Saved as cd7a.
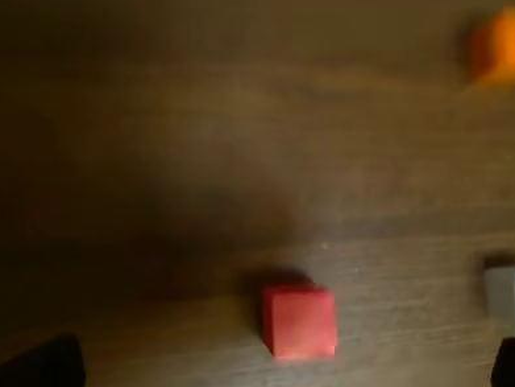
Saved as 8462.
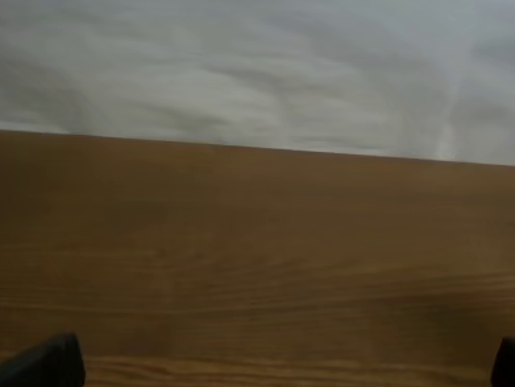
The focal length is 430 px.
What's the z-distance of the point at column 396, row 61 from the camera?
58.1 centimeters

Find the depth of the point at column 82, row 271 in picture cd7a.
18.8 centimeters

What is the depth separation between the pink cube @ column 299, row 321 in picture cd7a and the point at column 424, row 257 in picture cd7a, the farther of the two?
3.5 centimeters

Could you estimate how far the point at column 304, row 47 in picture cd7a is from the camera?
21.8 centimeters

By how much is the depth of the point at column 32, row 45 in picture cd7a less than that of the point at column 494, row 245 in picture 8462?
25.4 centimeters

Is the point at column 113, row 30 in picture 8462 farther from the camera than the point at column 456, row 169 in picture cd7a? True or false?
true

